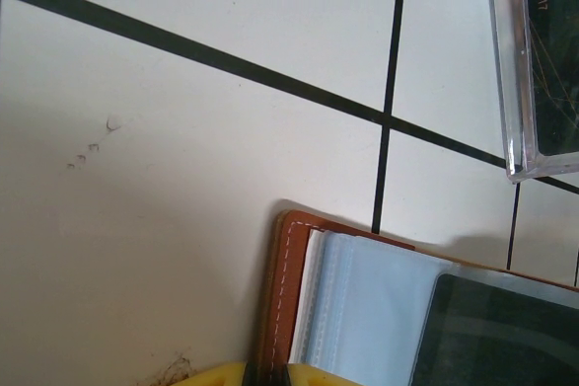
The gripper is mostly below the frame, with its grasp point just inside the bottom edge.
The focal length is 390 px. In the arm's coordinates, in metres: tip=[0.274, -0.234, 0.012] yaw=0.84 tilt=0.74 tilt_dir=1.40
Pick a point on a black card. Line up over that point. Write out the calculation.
Black card: at (496, 346)
Where the gripper would land: (267, 381)
Error right in the image: about 0.093 m
Error up in the image: about -0.008 m (measured in the arm's xy plane; from this camera angle, the point appears above the landing spot)
Image right, in the arm's axes = (cos(yaw), sin(yaw)) = (cos(0.84), sin(0.84)) = (0.667, 0.745)
Image up, in the arm's axes = (-sin(yaw), cos(yaw)) = (-0.745, 0.667)
Move = error right * image right + error up * image up = 0.093 * (0.667, 0.745) + (-0.008) * (-0.745, 0.667) = (0.068, 0.064) m
Target = tip + move = (0.274, -0.234) + (0.068, 0.064) = (0.342, -0.170) m
Length of the move = sqrt(0.068^2 + 0.064^2) = 0.093 m
Lined up to begin with (within 0.02 m)? 0.093 >= 0.02, so no
